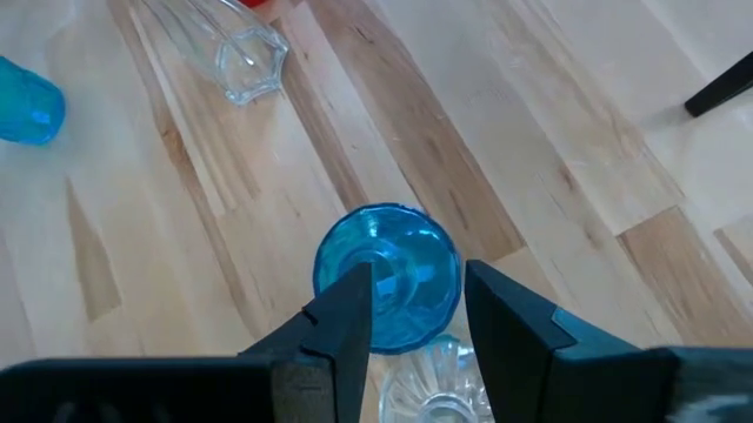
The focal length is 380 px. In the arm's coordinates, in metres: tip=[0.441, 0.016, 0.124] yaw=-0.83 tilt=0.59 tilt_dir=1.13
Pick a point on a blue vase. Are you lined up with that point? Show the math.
Blue vase: at (385, 235)
Where the gripper would land: (438, 278)
Offset right in the image: about -0.021 m
Offset up in the image: about 0.017 m
Image right, in the arm's axes = (cos(yaw), sin(yaw)) = (cos(-0.83), sin(-0.83)) = (0.675, -0.738)
Image up, in the arm's axes = (-sin(yaw), cos(yaw)) = (0.738, 0.675)
Move = offset right * image right + offset up * image up = -0.021 * (0.675, -0.738) + 0.017 * (0.738, 0.675) = (-0.002, 0.027) m
New position = tip + move = (0.441, 0.016) + (-0.002, 0.027) = (0.439, 0.043) m
Distance to move = sqrt((-0.002)^2 + 0.027^2) = 0.027 m
Lined up (within 0.02 m)? 0.027 >= 0.02, so no
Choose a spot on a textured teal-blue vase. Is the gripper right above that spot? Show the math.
Textured teal-blue vase: at (32, 103)
Where the gripper would land: (438, 278)
Offset right in the image: about -0.310 m
Offset up in the image: about 0.132 m
Image right, in the arm's axes = (cos(yaw), sin(yaw)) = (cos(-0.83), sin(-0.83)) = (0.675, -0.738)
Image up, in the arm's axes = (-sin(yaw), cos(yaw)) = (0.738, 0.675)
Move = offset right * image right + offset up * image up = -0.310 * (0.675, -0.738) + 0.132 * (0.738, 0.675) = (-0.112, 0.318) m
New position = tip + move = (0.441, 0.016) + (-0.112, 0.318) = (0.329, 0.334) m
Distance to move = sqrt((-0.112)^2 + 0.318^2) = 0.337 m
Lined up (within 0.02 m)? 0.337 >= 0.02, so no
